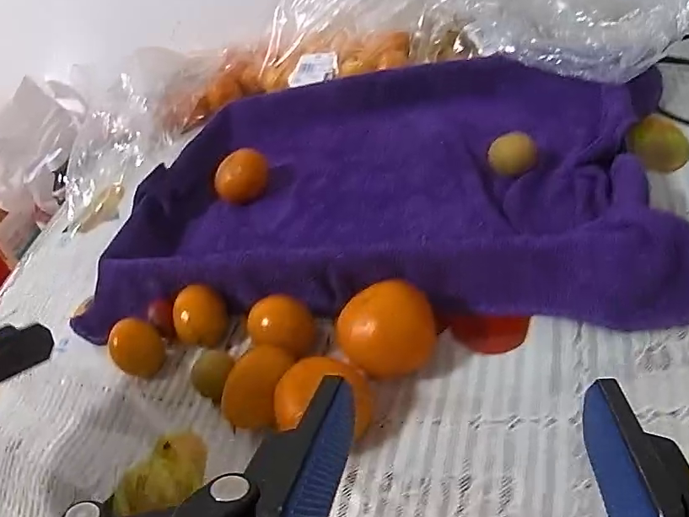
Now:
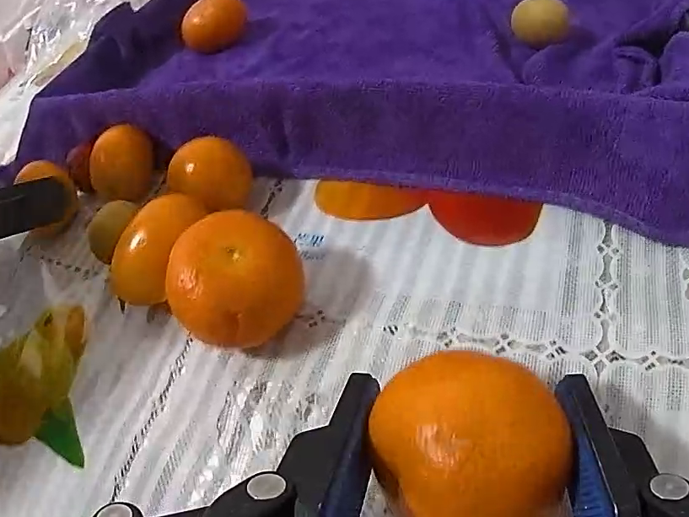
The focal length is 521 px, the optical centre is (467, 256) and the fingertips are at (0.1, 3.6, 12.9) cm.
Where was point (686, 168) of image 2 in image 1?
[625, 279]
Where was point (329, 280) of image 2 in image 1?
[388, 394]
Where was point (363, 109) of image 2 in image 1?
[389, 262]
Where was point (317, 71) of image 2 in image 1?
[341, 219]
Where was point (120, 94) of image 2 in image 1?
[186, 260]
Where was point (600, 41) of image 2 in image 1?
[563, 160]
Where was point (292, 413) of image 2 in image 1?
[378, 488]
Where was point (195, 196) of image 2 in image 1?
[280, 347]
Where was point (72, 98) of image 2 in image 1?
[142, 262]
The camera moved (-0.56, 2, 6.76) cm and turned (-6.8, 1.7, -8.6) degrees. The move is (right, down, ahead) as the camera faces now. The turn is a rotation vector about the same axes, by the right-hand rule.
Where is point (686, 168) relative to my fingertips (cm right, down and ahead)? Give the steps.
Match in image 1: (625, 279)
Lens distortion: too large to triangulate
Depth by eye ~ 14.4 cm
Right of the camera ~ 6.5 cm
Down from the camera ~ -2.6 cm
From the fingertips = (right, down, depth) - fingertips = (6.5, -2.6, 14.4) - (0.1, 3.6, 12.9) = (6.4, -6.2, 1.5) cm
Between the fingers? no
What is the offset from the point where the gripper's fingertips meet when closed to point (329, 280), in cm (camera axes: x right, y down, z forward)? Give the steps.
Match in image 1: (388, 394)
Lens distortion: too large to triangulate
Depth by eye ~ 15.9 cm
Right of the camera = (x - centre x) * depth / focal length = (329 - 467) * 15.9 / 521 = -4.2 cm
Down from the camera = (y - centre y) * depth / focal length = (280 - 256) * 15.9 / 521 = 0.7 cm
From the fingertips = (right, down, depth) - fingertips = (-4.2, 0.7, 15.9) - (0.1, 3.6, 12.9) = (-4.3, -2.9, 3.0) cm
Between the fingers? no
